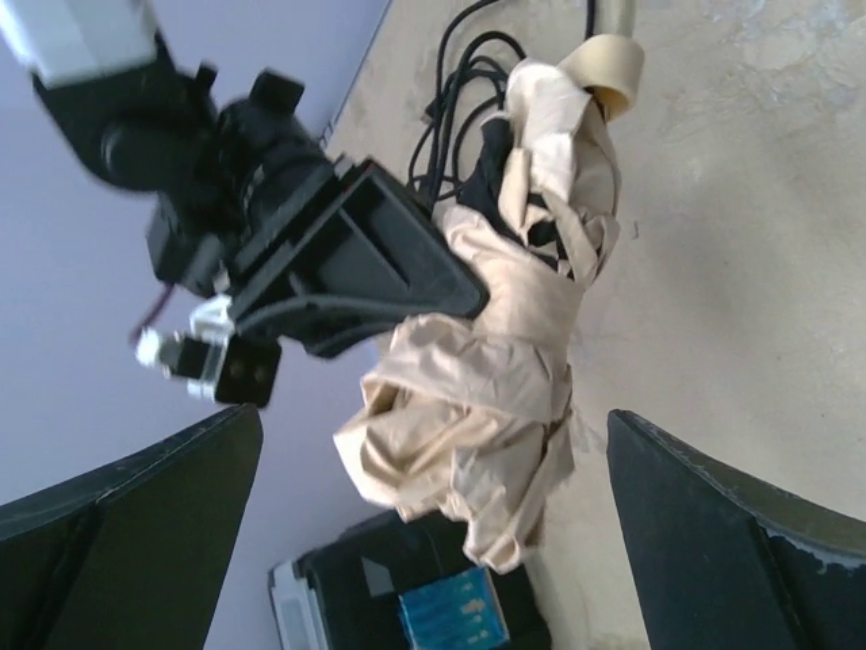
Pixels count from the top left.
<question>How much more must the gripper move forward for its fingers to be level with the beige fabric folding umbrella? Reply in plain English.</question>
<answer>3 cm ahead.</answer>
